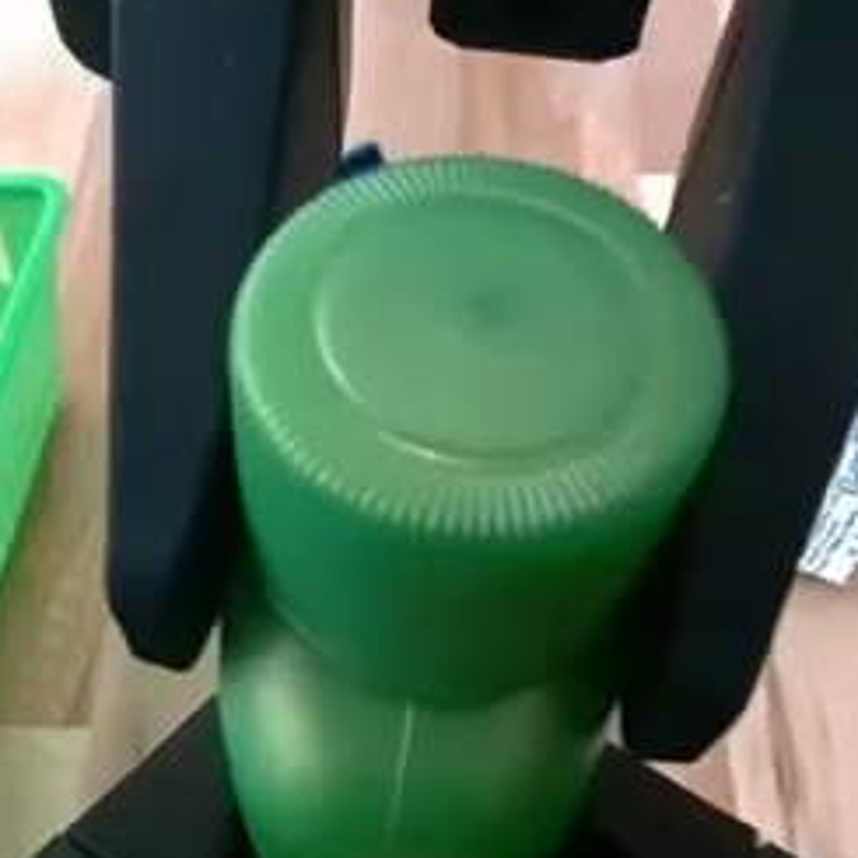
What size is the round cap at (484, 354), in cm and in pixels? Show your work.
Physical size: about 2.5 cm
Endpoints: (309, 638), (587, 188)
Size in the image = sqrt((587 - 309)^2 + (638 - 188)^2) = 529 px
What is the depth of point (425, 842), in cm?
6.6
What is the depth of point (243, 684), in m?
0.066
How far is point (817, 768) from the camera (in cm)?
22.5
